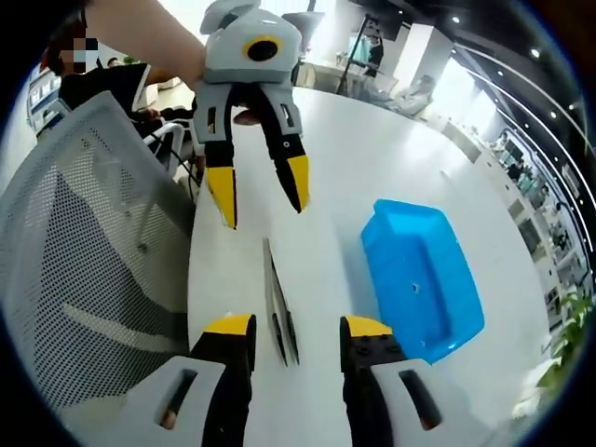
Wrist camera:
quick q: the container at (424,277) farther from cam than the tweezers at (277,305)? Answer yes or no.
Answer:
Yes
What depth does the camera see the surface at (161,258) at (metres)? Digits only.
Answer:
0.209
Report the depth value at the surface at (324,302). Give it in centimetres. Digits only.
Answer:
16.9
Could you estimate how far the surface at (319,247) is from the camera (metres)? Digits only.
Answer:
0.205
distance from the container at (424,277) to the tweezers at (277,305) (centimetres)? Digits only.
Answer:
17.8
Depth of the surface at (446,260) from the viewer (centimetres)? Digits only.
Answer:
20.0
